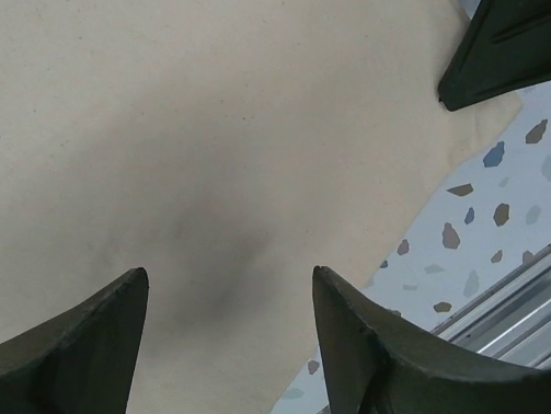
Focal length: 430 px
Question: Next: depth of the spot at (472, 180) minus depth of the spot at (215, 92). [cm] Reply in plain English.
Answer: Roughly 11.5 centimeters.

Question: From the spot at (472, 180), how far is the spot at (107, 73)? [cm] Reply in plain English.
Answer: ~23.3 centimeters

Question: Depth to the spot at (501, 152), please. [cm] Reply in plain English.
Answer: It's roughly 28.3 centimeters from the lens.

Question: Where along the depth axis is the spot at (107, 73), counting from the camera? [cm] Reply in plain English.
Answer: 15.3 centimeters, roughly.

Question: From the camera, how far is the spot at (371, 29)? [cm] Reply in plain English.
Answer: The spot at (371, 29) sits about 18.4 centimeters away.

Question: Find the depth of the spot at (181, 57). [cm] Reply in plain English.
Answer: The camera is 16.1 centimeters from the spot at (181, 57).

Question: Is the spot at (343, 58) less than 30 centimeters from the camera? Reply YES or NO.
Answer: YES

